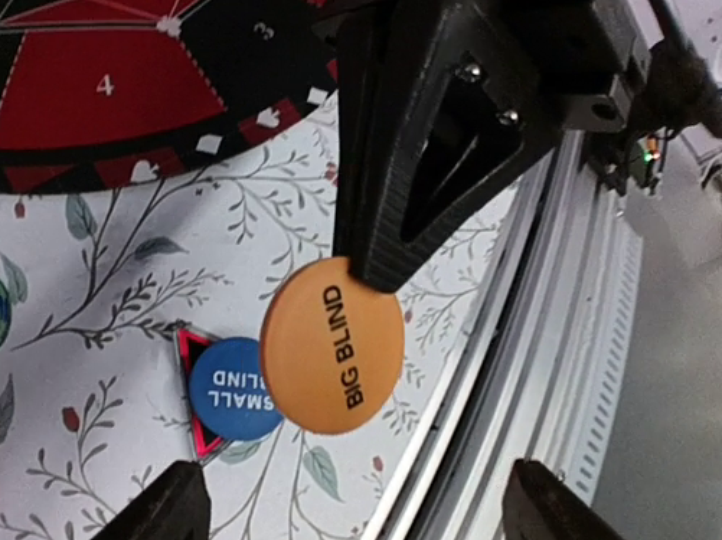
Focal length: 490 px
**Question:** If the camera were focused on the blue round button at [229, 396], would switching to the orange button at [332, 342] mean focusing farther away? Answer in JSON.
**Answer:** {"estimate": "no"}

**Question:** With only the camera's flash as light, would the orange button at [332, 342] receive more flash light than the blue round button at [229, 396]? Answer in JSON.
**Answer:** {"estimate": "yes"}

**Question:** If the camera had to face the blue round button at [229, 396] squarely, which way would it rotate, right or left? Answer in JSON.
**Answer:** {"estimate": "left"}

